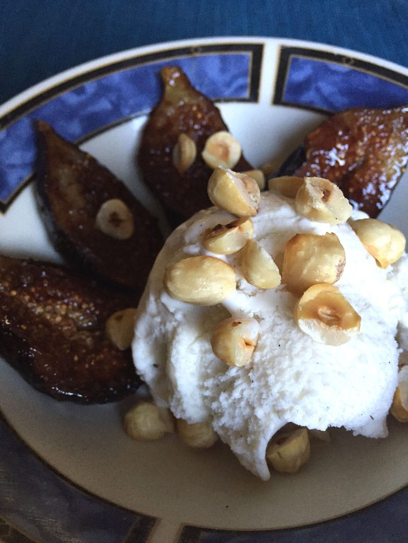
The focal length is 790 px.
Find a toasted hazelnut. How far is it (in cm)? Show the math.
Pixel: (200, 280)
Edges: (163, 280), (235, 281)
Size in the image = √((235 − 163)² + (281 − 280)²) = 72 px
Physical size ≈ 1.5 cm
Distance from the camera = focal length × physical size ÷ size in the image = 790 × 1.5 ÷ 72 = 16.5 cm
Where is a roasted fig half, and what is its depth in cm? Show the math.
Pixel: (93, 214)
Edges: (38, 121), (144, 285)
Size in the image = √((144 − 38)² + (285 − 121)²) = 195 px
Physical size ≈ 5.0 cm
Distance from the camera = focal length × physical size ÷ size in the image = 790 × 5.0 ÷ 195 = 20.3 cm
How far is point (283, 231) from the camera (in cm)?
17.0
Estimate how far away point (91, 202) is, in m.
0.20
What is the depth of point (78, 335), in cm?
18.9
